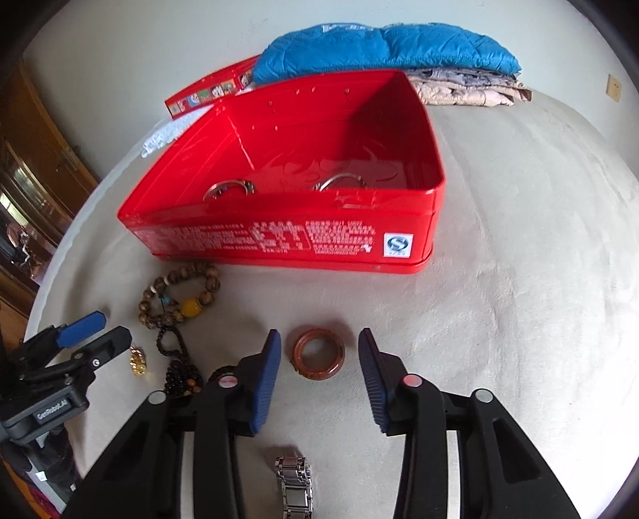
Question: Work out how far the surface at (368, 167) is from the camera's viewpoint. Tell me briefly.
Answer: In this image, the depth of the surface at (368, 167) is roughly 21.3 cm.

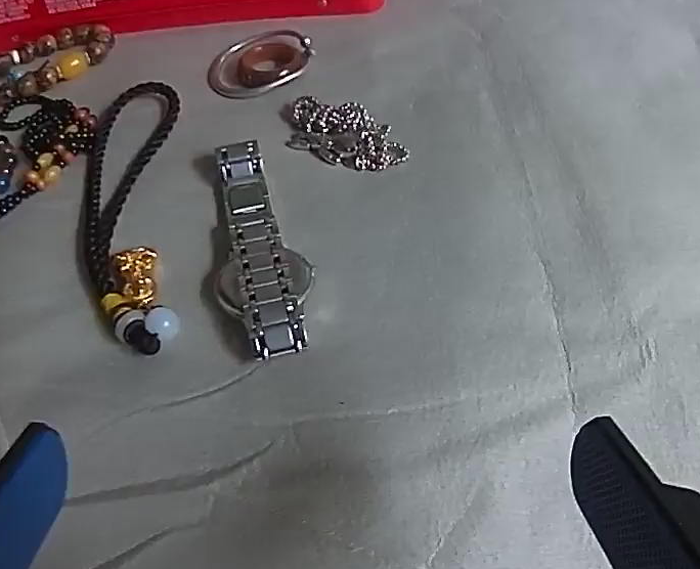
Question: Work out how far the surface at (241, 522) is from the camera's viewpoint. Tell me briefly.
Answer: In this image, the depth of the surface at (241, 522) is roughly 15.2 cm.

